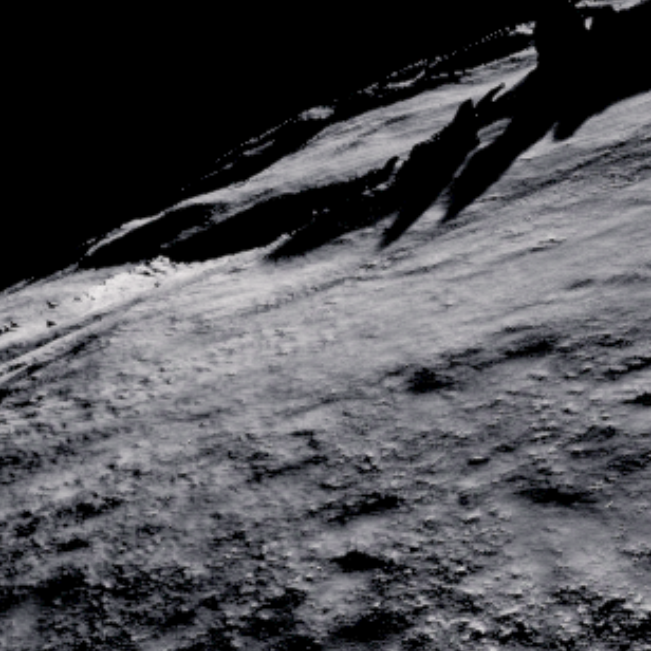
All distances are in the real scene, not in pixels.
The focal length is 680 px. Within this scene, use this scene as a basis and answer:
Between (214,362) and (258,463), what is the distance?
24.2 ft

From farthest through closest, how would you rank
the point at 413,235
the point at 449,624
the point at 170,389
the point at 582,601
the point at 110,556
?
1. the point at 413,235
2. the point at 170,389
3. the point at 110,556
4. the point at 449,624
5. the point at 582,601

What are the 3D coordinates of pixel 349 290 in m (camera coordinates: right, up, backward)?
(0.80, 0.95, -20.44)

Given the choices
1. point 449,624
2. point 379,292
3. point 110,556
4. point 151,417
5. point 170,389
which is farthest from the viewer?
point 379,292

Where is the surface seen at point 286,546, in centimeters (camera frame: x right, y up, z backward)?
(-49, -286, -852)

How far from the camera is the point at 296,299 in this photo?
22365mm

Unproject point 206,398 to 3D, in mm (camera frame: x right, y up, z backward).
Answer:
(-2640, -1722, -15651)

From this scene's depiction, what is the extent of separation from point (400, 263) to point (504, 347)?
33.8 feet

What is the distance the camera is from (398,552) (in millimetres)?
7407

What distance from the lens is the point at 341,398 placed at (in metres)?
12.3

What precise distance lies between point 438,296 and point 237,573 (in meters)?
9.19

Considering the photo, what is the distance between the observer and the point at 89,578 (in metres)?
9.95

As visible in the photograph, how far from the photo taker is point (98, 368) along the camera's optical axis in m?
22.2

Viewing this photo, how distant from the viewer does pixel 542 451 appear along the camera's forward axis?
7.95 m

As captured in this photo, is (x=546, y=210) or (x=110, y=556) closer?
(x=110, y=556)

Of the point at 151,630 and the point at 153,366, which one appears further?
the point at 153,366

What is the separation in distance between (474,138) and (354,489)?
2925 cm

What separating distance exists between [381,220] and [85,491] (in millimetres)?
19427

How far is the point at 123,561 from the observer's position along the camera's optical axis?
999 cm

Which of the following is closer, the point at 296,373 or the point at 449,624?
the point at 449,624

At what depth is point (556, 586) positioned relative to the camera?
19.3ft

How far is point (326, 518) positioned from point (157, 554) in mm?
2745

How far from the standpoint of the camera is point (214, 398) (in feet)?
50.6
